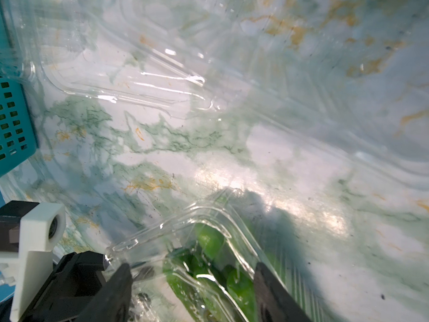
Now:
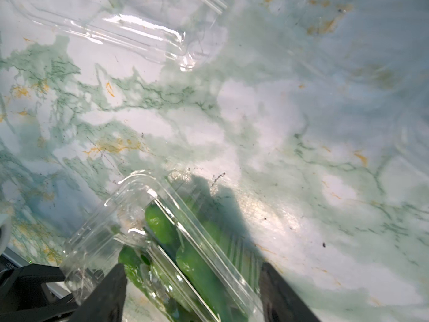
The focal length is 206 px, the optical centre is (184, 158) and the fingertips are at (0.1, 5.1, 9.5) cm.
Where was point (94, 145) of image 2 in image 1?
[130, 183]
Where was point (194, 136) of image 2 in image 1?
[225, 178]
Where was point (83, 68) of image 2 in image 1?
[114, 115]
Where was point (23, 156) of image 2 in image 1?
[70, 189]
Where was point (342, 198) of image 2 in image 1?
[403, 250]
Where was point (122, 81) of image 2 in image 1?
[150, 126]
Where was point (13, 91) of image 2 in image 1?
[57, 136]
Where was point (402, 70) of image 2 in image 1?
out of view
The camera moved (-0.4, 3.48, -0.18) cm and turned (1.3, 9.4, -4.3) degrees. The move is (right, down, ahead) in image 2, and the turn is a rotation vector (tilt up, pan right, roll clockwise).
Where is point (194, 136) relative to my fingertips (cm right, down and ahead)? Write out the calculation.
Same point in image 1: (225, 178)
Lens distortion: small
With the camera's turn undone = (225, 178) rotated by (-1.3, -9.4, 4.3) degrees = (189, 184)
Shift in y = 184 - 136 = 48 px
Pixels from centre = 184 - 158 = 26 px
Depth = (focal length * move down - pixels from centre * move ahead) / shift = (206 * 3.48 - 26 * (-0.18)) / 48 = (716.88 - (-4.68)) / 48 = 721.56 / 48 = 15.0 cm
Right of the camera = (x - centre x) * depth / focal length = (194 - 184) * 15.0 / 206 = 0.7 cm
Down from the camera = (y - centre y) * depth / focal length = (136 - 158) * 15.0 / 206 = -1.6 cm
From the fingertips = (right, down, depth) - fingertips = (0.7, -1.6, 15.0) - (0.1, 5.1, 9.5) = (0.6, -6.7, 5.5) cm
If I closed now, would that point be between the fingertips? no
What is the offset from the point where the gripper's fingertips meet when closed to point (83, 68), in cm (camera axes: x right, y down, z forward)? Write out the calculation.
Same point in image 1: (114, 115)
Lens distortion: small
With the camera's turn undone = (114, 115) rotated by (-1.3, -9.4, 4.3) degrees = (78, 110)
Shift in y = 110 - 68 = 42 px
Pixels from centre = 110 - 158 = -48 px
Depth = (focal length * move down - pixels from centre * move ahead) / shift = (206 * 3.48 - (-48) * (-0.18)) / 42 = (716.88 - 8.64) / 42 = 708.24 / 42 = 16.9 cm
Right of the camera ~ -8.3 cm
Down from the camera ~ -6.9 cm
From the fingertips = (right, down, depth) - fingertips = (-8.3, -6.9, 16.9) - (0.1, 5.1, 9.5) = (-8.4, -12.0, 7.4) cm
If I closed now, would that point be between the fingertips? no
